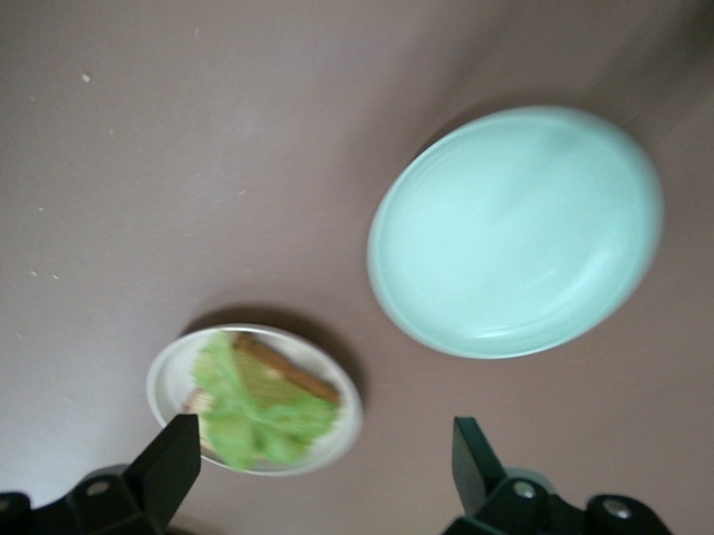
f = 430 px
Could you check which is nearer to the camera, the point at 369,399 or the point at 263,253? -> the point at 263,253
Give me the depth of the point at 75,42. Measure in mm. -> around 282 mm
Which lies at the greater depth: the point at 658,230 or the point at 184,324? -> the point at 184,324
